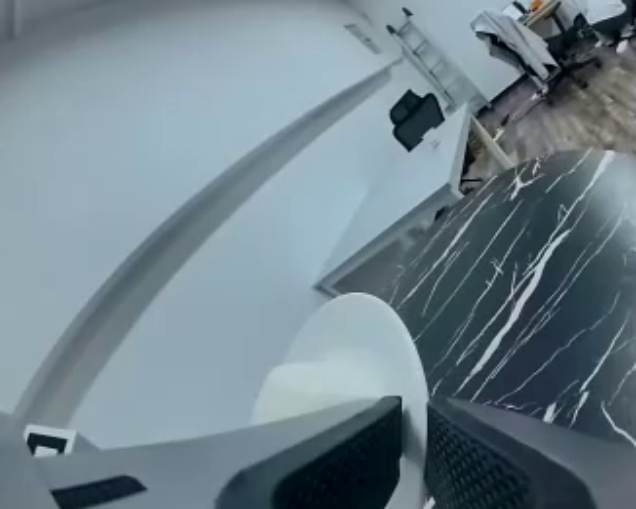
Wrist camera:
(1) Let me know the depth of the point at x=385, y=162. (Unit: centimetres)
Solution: Approximately 243.5 centimetres.
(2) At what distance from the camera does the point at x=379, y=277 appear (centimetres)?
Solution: Approximately 186.3 centimetres.
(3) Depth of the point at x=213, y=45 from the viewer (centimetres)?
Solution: Approximately 190.6 centimetres.
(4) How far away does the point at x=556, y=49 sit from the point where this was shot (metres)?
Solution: Approximately 1.734 metres.
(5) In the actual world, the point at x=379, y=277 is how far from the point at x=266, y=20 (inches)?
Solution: Approximately 97.2 inches.
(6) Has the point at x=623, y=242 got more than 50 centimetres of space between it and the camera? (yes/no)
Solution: No.
